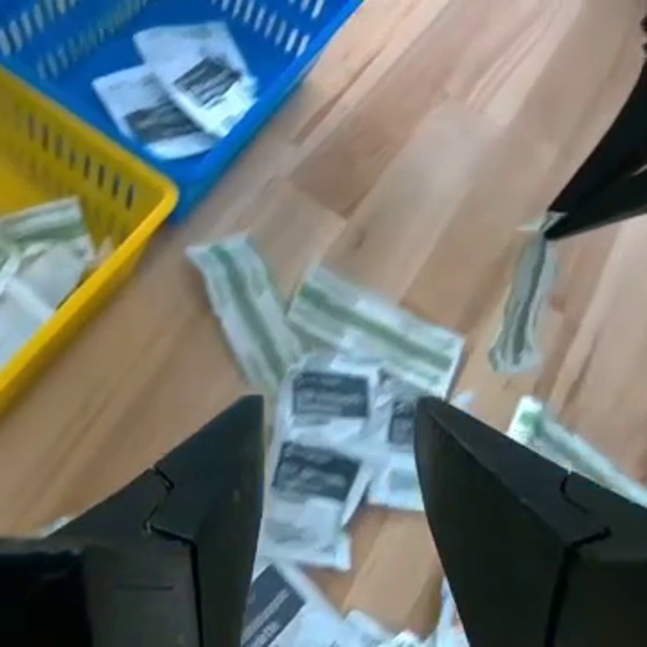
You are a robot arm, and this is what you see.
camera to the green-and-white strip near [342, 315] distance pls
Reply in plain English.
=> I'd say 276mm.
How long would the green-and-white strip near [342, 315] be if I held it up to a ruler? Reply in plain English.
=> It measures roughly 83mm.
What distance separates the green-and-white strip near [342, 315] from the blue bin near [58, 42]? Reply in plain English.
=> Roughly 182mm.
